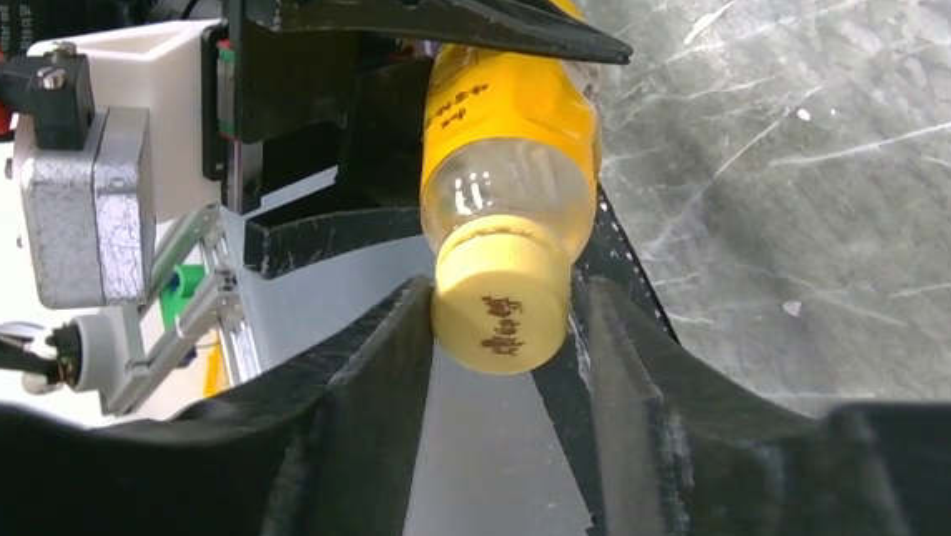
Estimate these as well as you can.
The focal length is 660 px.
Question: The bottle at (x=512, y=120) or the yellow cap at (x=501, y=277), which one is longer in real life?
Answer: The bottle

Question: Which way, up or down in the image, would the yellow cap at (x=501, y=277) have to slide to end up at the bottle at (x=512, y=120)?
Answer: Up

